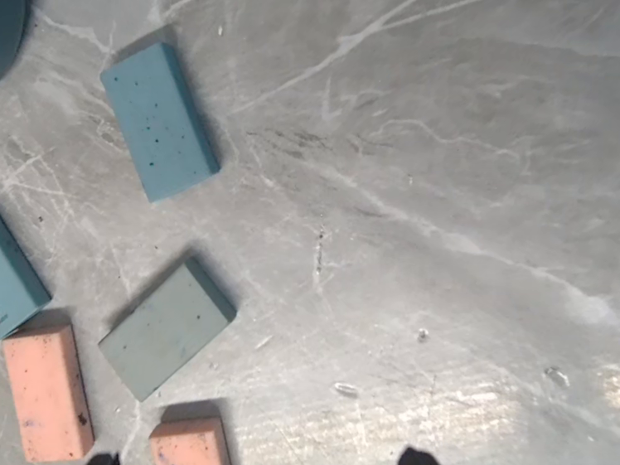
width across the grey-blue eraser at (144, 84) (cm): 2.6
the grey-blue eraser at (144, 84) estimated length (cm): 4.5
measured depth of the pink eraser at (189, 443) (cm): 19.2
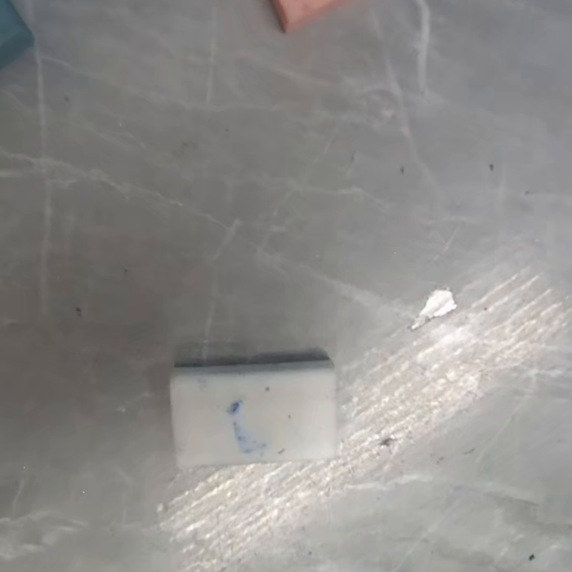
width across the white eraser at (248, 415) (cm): 2.5
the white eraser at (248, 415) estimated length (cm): 4.3
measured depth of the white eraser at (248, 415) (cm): 14.5
